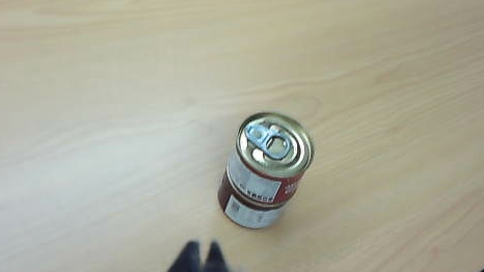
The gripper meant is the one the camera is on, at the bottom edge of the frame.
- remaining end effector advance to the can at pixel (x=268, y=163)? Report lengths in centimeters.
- 18.4 centimeters
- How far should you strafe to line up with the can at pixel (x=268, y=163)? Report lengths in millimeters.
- right by 21 millimeters
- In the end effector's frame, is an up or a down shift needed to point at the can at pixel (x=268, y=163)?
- down
